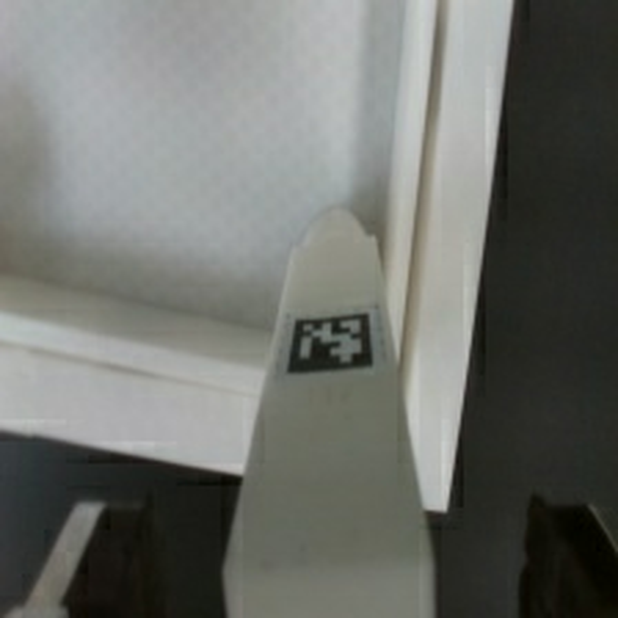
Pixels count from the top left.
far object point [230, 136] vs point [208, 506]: Point [208, 506].
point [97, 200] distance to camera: 18.9 cm.
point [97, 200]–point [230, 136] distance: 6.0 cm.
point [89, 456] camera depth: 21.0 cm.
